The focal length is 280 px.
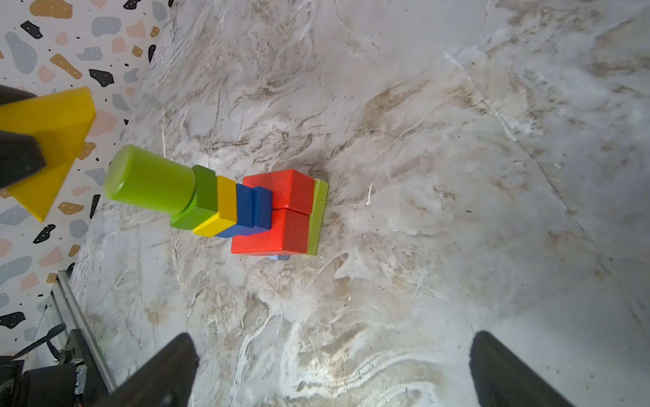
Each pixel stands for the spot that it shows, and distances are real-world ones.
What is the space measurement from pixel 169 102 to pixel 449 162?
1.648 feet

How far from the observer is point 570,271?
0.146m

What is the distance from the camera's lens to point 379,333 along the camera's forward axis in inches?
7.84

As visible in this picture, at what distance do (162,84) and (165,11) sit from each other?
26.4 cm

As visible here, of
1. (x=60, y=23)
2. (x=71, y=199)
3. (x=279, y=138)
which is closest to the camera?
(x=279, y=138)

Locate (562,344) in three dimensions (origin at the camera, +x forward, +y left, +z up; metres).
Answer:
(0.143, -0.120, -0.066)

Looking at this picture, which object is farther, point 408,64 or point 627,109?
point 408,64

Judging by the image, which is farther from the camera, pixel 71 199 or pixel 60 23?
pixel 71 199

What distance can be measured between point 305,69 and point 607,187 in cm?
26.8

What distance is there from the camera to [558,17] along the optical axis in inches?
6.67

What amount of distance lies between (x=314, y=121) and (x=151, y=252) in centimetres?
31.0

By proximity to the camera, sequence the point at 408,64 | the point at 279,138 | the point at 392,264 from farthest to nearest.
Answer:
the point at 279,138 → the point at 408,64 → the point at 392,264

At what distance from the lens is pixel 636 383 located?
126 mm

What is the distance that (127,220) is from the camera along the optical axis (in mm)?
495

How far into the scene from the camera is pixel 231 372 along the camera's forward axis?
27.4cm

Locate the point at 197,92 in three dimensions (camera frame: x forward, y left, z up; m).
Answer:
(0.447, 0.202, 0.166)

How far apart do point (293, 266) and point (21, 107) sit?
19.2 cm

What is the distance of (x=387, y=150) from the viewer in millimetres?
224

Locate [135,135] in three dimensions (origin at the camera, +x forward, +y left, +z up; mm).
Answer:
(566, 376, 127)

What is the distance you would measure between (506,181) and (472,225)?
32mm

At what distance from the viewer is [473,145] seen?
18.6 cm

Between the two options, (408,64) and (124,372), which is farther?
(124,372)

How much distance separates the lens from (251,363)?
0.263 metres
